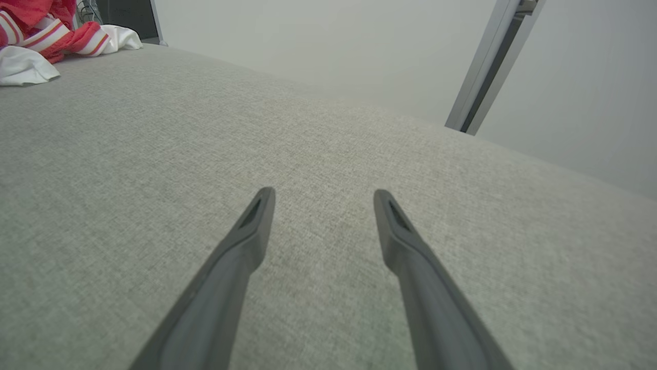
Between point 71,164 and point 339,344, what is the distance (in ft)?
0.584

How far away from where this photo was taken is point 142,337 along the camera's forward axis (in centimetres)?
8.1

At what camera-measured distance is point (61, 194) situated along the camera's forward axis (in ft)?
0.408

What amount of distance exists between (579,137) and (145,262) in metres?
0.626

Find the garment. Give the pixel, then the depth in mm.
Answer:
[57, 33], 268 mm

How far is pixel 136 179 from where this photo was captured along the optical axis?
0.138m

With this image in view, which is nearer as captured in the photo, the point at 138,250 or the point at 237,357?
the point at 237,357

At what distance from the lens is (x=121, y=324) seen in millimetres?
84

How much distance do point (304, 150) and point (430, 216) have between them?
0.094m

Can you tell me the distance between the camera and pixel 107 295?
0.297 feet

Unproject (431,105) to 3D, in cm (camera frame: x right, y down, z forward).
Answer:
(22.1, -16.2, 52.4)

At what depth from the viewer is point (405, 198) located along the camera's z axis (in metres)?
0.150

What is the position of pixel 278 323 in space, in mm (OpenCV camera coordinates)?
(-17, 51, 88)

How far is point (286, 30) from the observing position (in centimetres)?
60.3

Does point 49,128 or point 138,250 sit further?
point 49,128

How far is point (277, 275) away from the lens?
0.103 meters

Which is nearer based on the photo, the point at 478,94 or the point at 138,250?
the point at 138,250

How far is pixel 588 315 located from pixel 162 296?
17.9 centimetres
